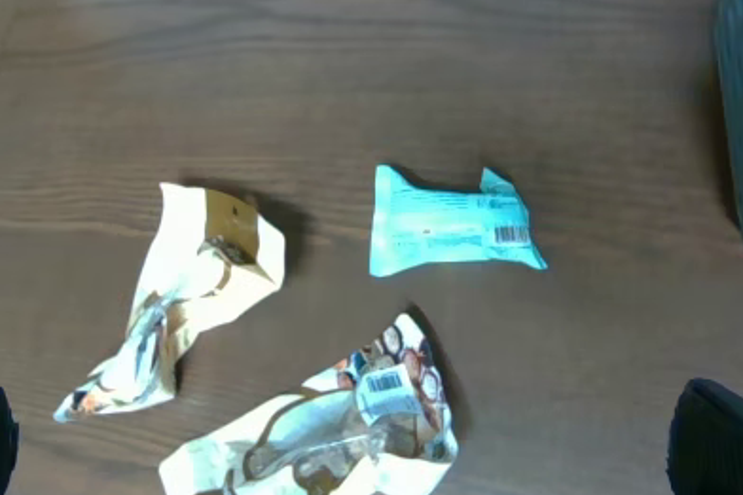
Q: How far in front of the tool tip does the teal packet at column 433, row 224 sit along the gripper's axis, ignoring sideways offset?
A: 32.1 centimetres
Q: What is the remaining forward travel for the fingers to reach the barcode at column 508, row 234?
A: 30.4 centimetres
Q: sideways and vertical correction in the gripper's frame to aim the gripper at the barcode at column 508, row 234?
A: 14.2 centimetres to the right and 13.4 centimetres down
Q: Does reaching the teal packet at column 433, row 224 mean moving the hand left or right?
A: right
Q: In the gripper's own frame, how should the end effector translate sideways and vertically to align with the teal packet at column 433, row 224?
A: 9.2 centimetres to the right and 13.5 centimetres down
